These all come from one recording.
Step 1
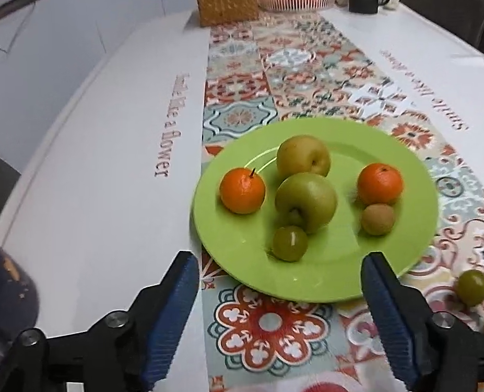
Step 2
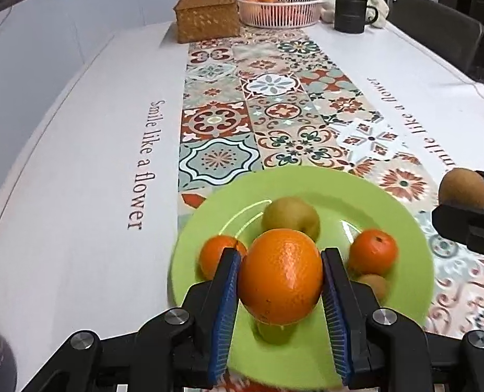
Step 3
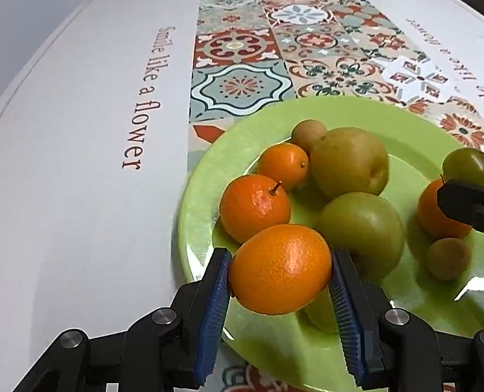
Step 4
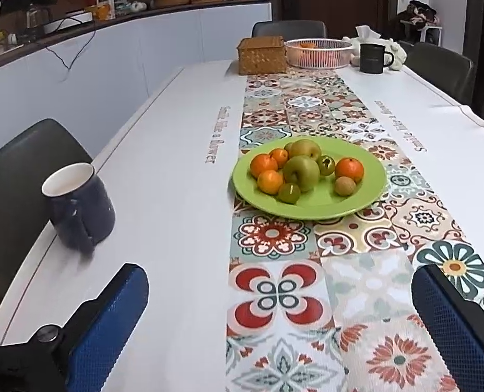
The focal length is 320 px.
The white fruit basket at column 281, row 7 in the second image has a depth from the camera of 28 in.
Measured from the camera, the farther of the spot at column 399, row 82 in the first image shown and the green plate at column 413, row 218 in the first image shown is the spot at column 399, row 82 in the first image shown.
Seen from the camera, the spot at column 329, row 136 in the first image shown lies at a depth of 13 in.
